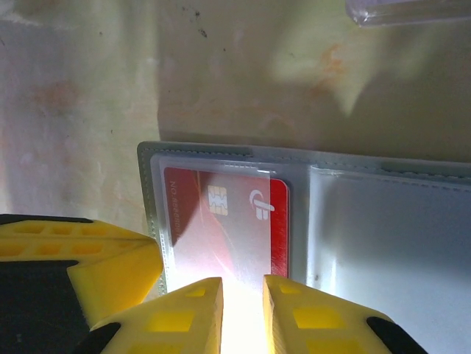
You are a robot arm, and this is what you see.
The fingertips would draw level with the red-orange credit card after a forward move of 1.1 in.
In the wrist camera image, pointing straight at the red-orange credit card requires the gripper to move up.
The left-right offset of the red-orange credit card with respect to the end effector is 0.2 in left.
